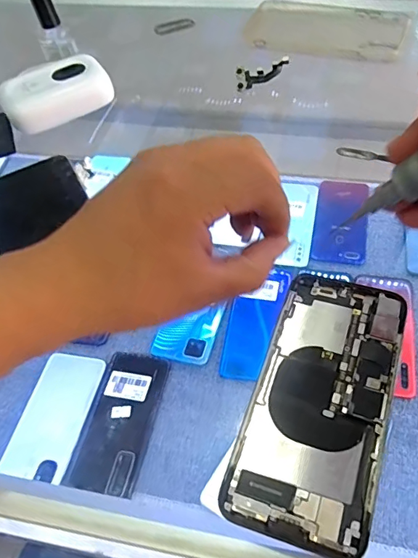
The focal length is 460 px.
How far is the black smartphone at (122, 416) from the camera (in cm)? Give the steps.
Edges: (144, 355), (95, 492)
Actual size parallel to the image plane ≈ 16.3 cm
Size in the image = √((144 - 95)² + (492 - 355)²) = 145 px
Distance from the camera = focal length · actual size / size in the image = 460 · 16.3 / 145 = 51.7 cm
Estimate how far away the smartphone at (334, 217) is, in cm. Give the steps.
Edges: (339, 181), (339, 264)
Actual size parallel to the image plane ≈ 11.9 cm
Size in the image = 264 - 181 = 83 px
Distance from the camera = focal length · actual size / size in the image = 460 · 11.9 / 83 = 66.0 cm
